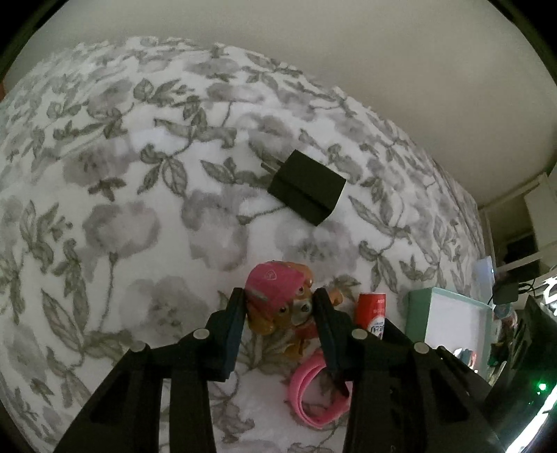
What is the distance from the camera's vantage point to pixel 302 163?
0.537ft

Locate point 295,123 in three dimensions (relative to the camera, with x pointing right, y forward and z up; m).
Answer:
(0.020, 0.214, 0.129)

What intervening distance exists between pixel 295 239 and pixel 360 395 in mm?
132

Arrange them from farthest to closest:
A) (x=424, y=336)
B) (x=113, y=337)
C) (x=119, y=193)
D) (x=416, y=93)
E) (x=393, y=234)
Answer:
(x=416, y=93) > (x=393, y=234) > (x=424, y=336) > (x=119, y=193) > (x=113, y=337)

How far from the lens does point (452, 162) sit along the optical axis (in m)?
0.361

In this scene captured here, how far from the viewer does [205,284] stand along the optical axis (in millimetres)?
138

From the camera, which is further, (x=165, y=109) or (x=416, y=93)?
(x=416, y=93)

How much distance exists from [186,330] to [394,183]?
10.95 inches

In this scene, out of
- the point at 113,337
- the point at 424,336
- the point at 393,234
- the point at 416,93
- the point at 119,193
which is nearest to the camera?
the point at 113,337

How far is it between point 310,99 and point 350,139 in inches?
3.13

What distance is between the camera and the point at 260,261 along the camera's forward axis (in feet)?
0.513

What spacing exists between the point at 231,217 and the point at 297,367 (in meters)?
0.125

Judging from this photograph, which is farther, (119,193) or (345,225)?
(345,225)

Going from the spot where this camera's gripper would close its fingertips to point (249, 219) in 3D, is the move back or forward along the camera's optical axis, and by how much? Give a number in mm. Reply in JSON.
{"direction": "forward", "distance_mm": 33}

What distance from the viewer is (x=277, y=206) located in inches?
6.87

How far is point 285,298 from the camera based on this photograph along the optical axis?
0.339ft

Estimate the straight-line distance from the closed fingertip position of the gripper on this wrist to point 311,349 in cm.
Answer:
5.9

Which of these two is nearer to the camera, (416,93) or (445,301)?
(445,301)

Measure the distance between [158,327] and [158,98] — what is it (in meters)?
0.223

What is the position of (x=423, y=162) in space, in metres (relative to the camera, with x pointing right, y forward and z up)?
(0.266, 0.305, 0.140)

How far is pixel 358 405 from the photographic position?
0.146 feet

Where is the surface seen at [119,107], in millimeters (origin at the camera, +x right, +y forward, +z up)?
(-171, 150, 142)

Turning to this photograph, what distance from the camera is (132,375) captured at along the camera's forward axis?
50 mm

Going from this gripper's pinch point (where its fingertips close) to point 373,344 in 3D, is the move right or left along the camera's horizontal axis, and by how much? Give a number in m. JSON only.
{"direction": "right", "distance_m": 0.037}

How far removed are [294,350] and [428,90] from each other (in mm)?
456

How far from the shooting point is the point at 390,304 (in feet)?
0.610

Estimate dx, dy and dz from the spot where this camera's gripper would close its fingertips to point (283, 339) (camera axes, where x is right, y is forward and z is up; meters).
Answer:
(0.005, 0.014, -0.039)
